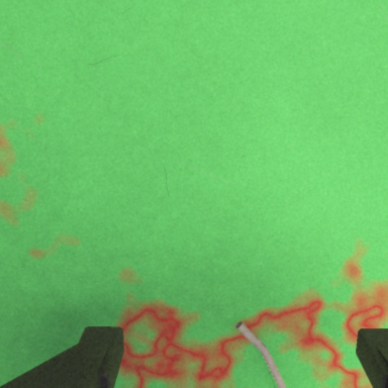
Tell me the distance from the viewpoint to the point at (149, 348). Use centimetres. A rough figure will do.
18 centimetres.
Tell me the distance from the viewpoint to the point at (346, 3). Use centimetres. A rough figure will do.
14 centimetres.
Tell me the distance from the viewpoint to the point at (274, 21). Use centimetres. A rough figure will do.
14 centimetres.
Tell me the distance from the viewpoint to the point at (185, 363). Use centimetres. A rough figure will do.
18 centimetres.
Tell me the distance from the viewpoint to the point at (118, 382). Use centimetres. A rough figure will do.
18 centimetres.
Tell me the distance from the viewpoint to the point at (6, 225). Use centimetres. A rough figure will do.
16 centimetres.
